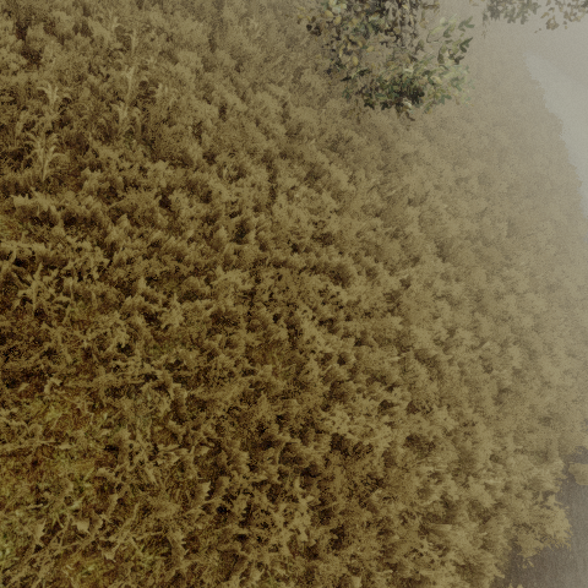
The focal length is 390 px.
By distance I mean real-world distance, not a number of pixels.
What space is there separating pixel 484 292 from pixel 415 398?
4.29m

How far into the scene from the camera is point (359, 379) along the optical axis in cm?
650

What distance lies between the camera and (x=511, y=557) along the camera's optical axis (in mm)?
6935

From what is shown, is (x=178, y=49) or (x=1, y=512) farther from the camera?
(x=178, y=49)

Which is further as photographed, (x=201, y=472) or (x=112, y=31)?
(x=112, y=31)

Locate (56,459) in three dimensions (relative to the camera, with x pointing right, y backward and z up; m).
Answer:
(-2.43, -3.92, -1.70)

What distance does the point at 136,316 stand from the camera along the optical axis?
15.8 feet

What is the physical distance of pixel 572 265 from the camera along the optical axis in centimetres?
1412

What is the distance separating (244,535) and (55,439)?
241 cm

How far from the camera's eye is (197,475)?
4622 millimetres

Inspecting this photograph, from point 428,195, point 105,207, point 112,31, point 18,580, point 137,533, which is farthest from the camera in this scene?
point 428,195

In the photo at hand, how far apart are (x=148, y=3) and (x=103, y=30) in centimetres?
212

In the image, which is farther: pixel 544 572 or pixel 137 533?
pixel 544 572

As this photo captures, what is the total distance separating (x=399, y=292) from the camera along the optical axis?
26.6 feet

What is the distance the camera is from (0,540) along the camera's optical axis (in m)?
3.45

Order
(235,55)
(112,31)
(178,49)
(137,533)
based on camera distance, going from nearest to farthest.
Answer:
(137,533) → (112,31) → (178,49) → (235,55)

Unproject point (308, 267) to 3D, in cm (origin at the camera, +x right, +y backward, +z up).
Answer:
(24, -714, 48)

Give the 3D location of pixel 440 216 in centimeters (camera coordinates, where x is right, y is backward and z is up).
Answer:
(376, -1032, 202)

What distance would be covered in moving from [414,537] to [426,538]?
77cm

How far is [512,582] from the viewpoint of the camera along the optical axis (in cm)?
671

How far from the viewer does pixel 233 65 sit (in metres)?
7.97

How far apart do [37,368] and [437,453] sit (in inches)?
233

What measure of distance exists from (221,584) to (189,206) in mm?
4845
